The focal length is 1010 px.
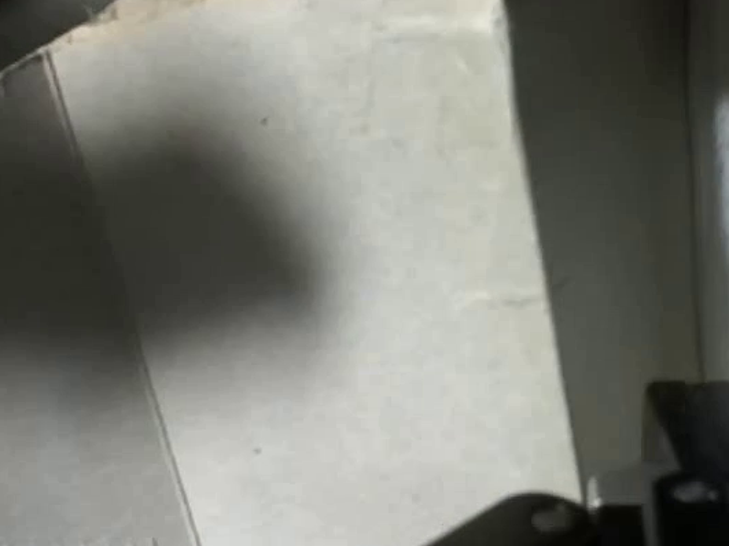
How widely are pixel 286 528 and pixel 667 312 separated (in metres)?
0.101

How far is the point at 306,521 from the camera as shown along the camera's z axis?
23.1 centimetres

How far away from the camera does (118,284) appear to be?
0.780ft

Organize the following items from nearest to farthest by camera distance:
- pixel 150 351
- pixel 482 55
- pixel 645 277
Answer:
pixel 482 55, pixel 645 277, pixel 150 351

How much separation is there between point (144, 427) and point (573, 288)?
0.118 meters

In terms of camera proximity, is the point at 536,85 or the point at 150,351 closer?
the point at 536,85

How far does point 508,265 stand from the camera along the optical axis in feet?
0.578

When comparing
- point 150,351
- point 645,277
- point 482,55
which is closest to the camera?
point 482,55

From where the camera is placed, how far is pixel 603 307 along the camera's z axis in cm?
18.8

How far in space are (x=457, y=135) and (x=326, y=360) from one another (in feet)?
0.201

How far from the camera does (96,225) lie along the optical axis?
233mm

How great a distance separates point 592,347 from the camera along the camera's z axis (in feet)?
0.606

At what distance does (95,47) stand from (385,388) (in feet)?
0.291

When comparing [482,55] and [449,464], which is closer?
[482,55]

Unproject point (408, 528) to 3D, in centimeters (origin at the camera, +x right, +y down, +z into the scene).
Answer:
(0.9, 5.5, 21.4)

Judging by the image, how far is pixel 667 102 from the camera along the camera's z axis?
0.197 m

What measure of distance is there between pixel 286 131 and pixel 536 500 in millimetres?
101

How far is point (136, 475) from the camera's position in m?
0.252

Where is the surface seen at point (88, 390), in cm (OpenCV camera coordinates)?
(-6.3, 2.8, 24.5)

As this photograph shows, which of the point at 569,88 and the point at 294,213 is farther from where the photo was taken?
the point at 294,213

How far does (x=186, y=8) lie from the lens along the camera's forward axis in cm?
19.7

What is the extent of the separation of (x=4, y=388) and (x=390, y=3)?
0.134 meters

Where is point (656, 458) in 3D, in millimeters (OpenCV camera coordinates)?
(43, 28, 145)
